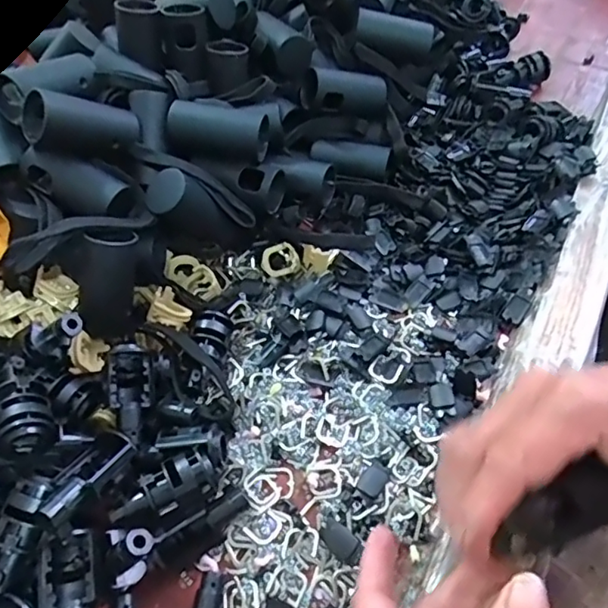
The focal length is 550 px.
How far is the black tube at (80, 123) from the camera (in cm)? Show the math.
Opposite edges: (22, 113), (138, 140)
True span ≈ 7.3 cm
Span in pixels = √((138 − 22)² + (140 − 113)²) = 119 px
Distance from the camera = focal length × true span ÷ span in pixels = 550 × 7.3 ÷ 119 = 33.7 cm
